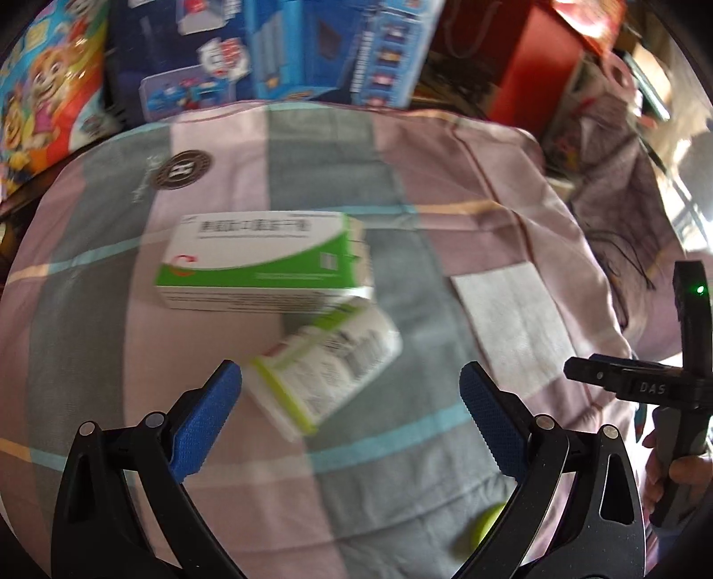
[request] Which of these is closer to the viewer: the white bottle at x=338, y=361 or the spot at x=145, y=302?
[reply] white bottle at x=338, y=361
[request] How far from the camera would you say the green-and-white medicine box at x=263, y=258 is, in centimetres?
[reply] 18.5
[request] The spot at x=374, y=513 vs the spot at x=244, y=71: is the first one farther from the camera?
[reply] No
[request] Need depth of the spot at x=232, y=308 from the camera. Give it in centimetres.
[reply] 19.0
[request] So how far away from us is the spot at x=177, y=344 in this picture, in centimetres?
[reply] 17.3
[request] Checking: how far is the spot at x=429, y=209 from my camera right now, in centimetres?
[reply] 29.4
